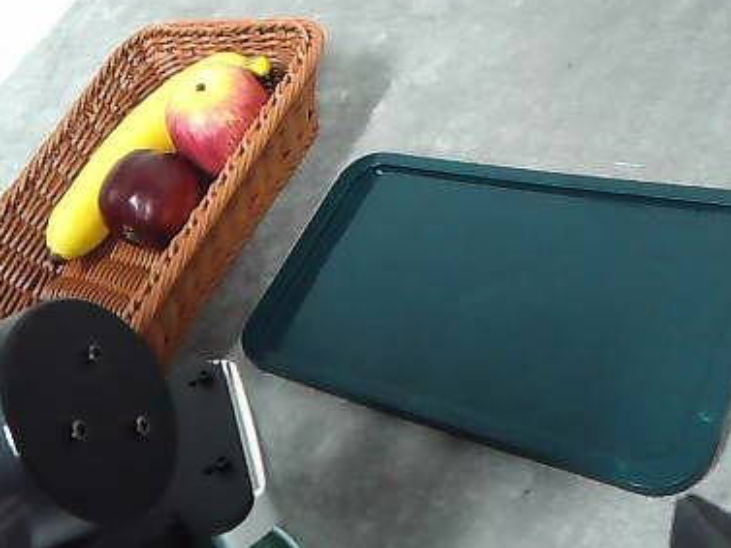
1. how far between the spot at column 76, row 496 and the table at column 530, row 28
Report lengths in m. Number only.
0.472
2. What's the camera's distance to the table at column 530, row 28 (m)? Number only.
0.589
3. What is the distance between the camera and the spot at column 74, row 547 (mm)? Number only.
239
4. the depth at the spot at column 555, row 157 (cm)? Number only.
50.7
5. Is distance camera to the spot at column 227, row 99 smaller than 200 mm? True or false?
False.
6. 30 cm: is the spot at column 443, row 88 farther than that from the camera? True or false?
True.
